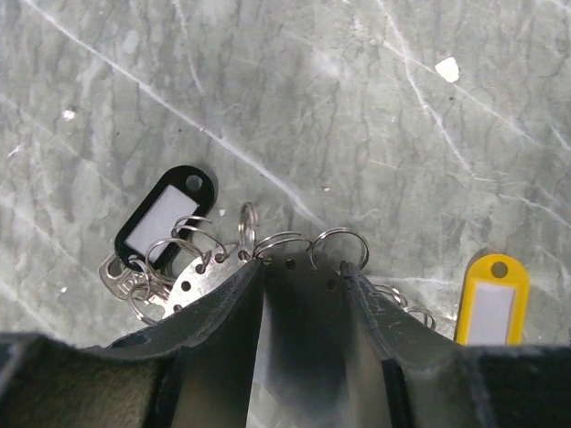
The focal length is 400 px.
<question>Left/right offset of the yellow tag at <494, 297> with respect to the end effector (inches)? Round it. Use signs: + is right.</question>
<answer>3</answer>
